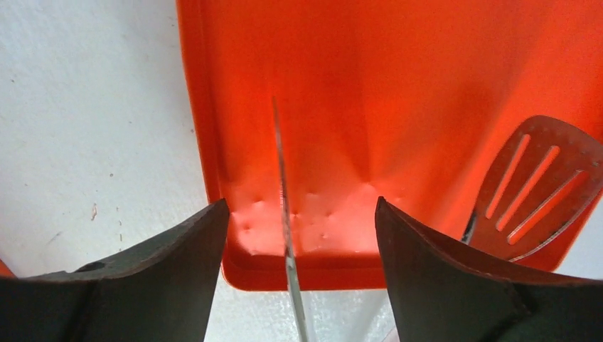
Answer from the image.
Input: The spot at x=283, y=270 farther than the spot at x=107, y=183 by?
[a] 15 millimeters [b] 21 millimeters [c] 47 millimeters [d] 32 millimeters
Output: [d]
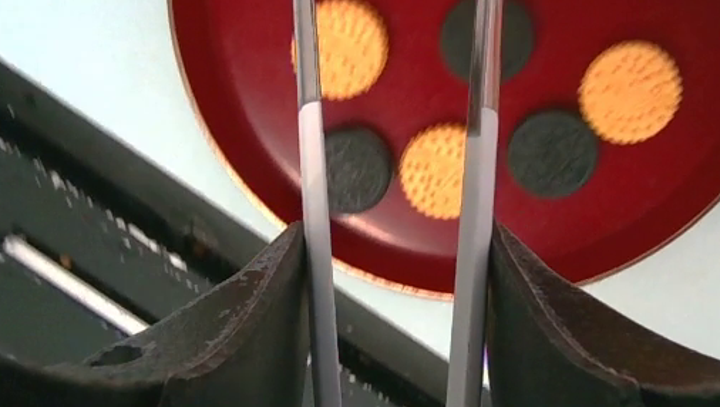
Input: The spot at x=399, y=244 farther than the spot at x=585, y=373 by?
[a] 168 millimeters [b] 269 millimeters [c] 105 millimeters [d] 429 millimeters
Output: [b]
